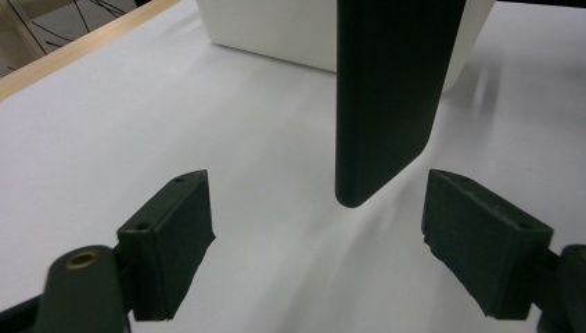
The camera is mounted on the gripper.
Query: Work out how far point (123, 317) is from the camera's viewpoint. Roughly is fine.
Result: about 2in
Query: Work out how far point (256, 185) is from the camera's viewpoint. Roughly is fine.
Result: about 8in
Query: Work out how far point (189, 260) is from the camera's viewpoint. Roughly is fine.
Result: about 3in
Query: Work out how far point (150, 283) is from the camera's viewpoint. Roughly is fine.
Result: about 3in
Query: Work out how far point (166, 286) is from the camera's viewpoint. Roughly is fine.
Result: about 3in
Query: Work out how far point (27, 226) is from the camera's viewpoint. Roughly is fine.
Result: about 8in
